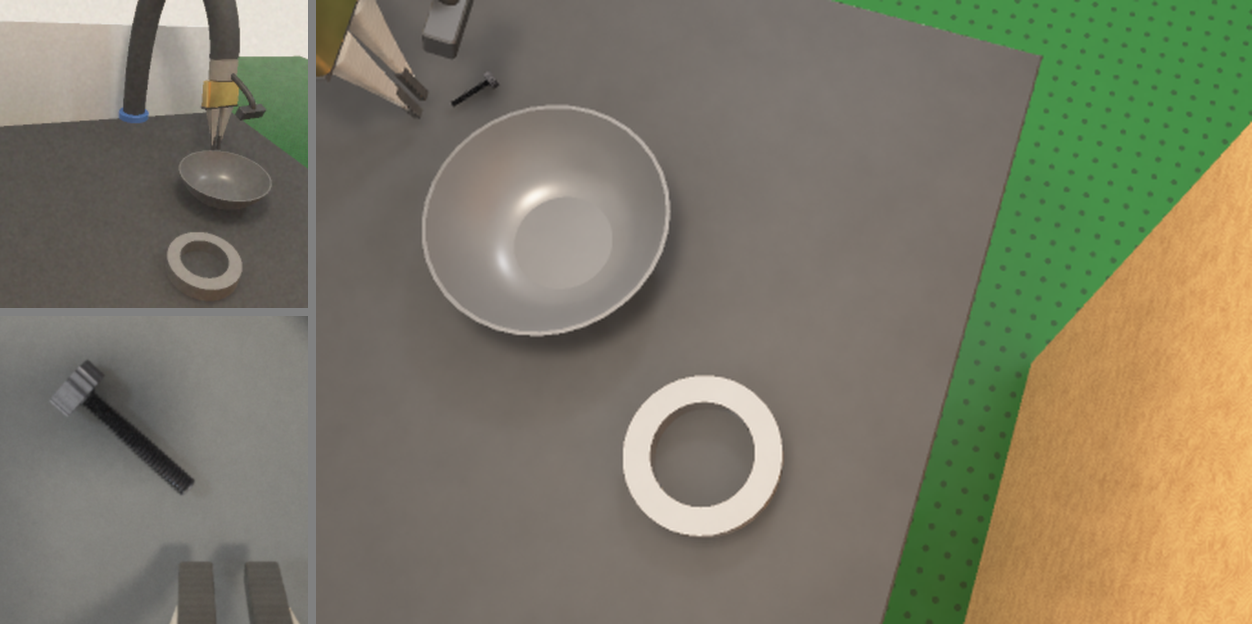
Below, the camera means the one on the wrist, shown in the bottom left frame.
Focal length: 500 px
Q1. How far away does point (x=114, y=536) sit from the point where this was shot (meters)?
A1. 0.148 m.

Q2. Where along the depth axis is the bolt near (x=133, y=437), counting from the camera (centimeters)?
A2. 12.9 cm.

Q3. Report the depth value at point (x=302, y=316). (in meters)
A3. 0.127 m.

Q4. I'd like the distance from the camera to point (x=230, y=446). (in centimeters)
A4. 13.8 cm.

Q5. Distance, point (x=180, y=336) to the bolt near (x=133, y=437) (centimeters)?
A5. 2.9 cm.

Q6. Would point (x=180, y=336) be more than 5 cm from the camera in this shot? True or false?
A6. True.

